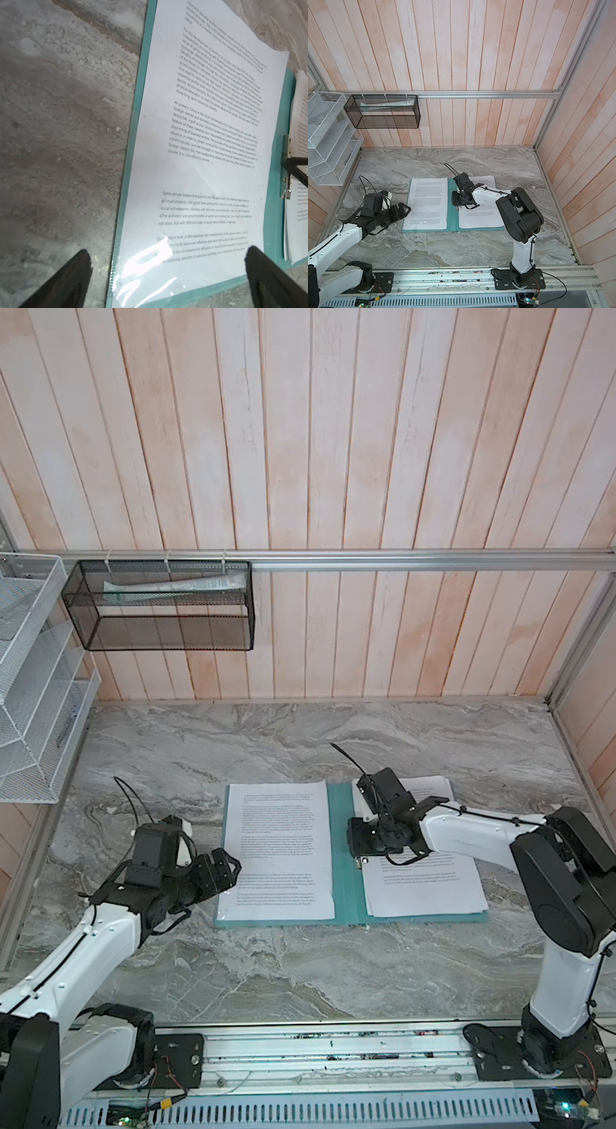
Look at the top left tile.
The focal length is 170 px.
How far is the files @ (206, 160) from the fingertips, broken down into sideways, up-down and forward-back?
1: right by 44 mm, up by 1 mm, forward by 106 mm
2: left by 44 mm, up by 1 mm, forward by 106 mm
1

How far sideways must you move the gripper to be aligned with the metal clip @ (286, 149)?
1: left by 195 mm
2: right by 195 mm
2

